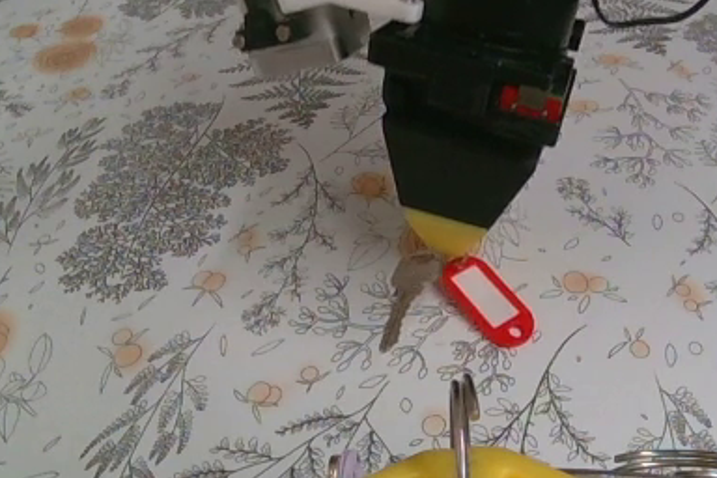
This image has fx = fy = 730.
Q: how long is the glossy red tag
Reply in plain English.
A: Approximately 48 mm.
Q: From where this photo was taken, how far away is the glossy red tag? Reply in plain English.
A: The glossy red tag sits about 310 mm away.
